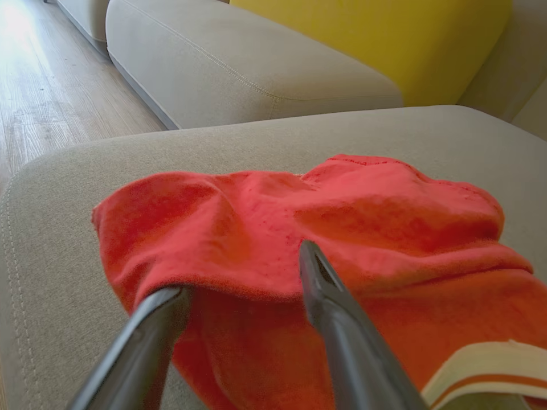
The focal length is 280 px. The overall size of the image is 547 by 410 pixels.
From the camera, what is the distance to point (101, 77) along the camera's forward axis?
1139mm

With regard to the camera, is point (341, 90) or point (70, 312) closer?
point (70, 312)

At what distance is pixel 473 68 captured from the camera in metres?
0.774

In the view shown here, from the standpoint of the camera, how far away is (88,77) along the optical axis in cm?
111.1

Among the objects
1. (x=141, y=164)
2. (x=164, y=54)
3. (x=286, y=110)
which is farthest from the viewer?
(x=164, y=54)

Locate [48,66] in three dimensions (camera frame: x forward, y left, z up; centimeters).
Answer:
(110.4, 97.1, 60.4)

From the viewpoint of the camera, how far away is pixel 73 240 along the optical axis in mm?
175

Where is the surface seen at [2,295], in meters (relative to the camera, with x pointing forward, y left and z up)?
(0.155, 0.167, -0.057)

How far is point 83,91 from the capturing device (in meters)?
1.018

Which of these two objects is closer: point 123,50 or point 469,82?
point 469,82

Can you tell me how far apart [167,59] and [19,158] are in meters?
0.485

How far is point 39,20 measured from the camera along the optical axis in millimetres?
1499

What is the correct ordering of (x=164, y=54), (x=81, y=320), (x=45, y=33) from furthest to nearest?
(x=45, y=33) > (x=164, y=54) > (x=81, y=320)

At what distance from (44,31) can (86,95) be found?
0.872 meters

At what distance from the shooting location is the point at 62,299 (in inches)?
5.83

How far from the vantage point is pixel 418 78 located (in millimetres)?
777

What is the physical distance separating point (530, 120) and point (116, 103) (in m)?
1.359

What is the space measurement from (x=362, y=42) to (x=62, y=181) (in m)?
0.920

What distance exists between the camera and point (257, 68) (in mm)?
560

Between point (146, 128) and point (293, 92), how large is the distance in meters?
0.621

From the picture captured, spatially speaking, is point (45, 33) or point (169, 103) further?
point (45, 33)

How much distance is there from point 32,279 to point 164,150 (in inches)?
6.29

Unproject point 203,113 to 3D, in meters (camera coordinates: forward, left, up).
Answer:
(0.660, 0.168, 0.221)
